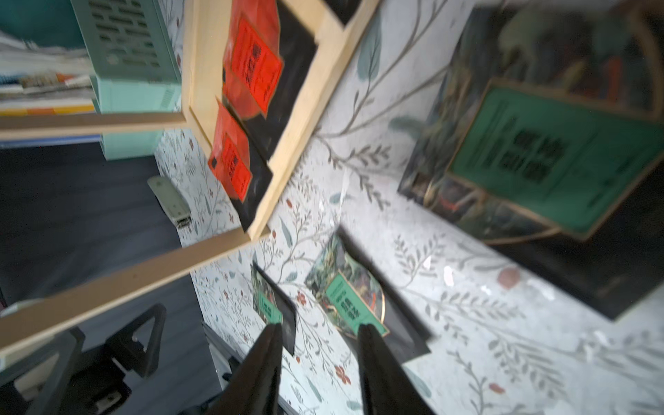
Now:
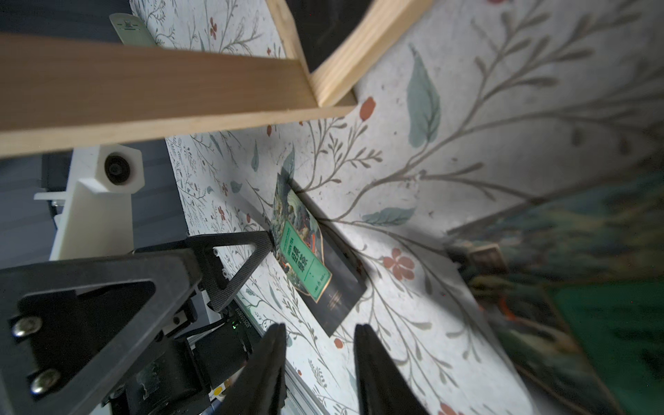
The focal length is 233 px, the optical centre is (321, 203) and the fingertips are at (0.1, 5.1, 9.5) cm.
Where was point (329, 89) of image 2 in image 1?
[255, 229]
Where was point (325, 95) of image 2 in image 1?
[254, 234]
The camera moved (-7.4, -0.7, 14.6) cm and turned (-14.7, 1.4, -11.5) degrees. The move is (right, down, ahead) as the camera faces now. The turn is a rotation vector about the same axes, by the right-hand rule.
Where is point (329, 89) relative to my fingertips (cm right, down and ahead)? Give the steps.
In image 1: (255, 229)
Lens distortion: small
Corrected for the turn = (255, 229) rotated by (14.7, -1.4, 11.5) degrees = (250, 155)
Parallax in x = 250 - 329 = -79 px
Pixels from centre = 250 - 321 = -71 px
Depth = (focal length × move right - pixels from centre × move ahead) / parallax = (233 × (-7.4) - (-71) × 14.6) / (-79) = (-1724.2 - (-1036.6)) / (-79) = -687.6 / (-79) = 8.7 cm
Right of the camera ≈ 0.3 cm
Down from the camera ≈ -3.9 cm
From the fingertips = (right, down, depth) - fingertips = (0.3, -3.9, 8.7) - (0.1, 5.1, 9.5) = (0.2, -9.0, -0.8) cm
Is that point where the fingertips would close? no
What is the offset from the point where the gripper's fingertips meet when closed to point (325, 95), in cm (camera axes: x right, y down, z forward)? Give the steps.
In image 1: (254, 234)
Lens distortion: small
Corrected for the turn = (254, 234) rotated by (14.7, -1.4, 11.5) degrees = (248, 159)
Parallax in x = 248 - 325 = -77 px
Pixels from centre = 248 - 321 = -73 px
Depth = (focal length × move right - pixels from centre × move ahead) / parallax = (233 × (-7.4) - (-73) × 14.6) / (-77) = (-1724.2 - (-1065.8)) / (-77) = -658.4 / (-77) = 8.6 cm
Right of the camera ≈ 0.2 cm
Down from the camera ≈ -3.7 cm
From the fingertips = (right, down, depth) - fingertips = (0.2, -3.7, 8.6) - (0.1, 5.1, 9.5) = (0.1, -8.8, -0.9) cm
Is that point where the fingertips would close? no
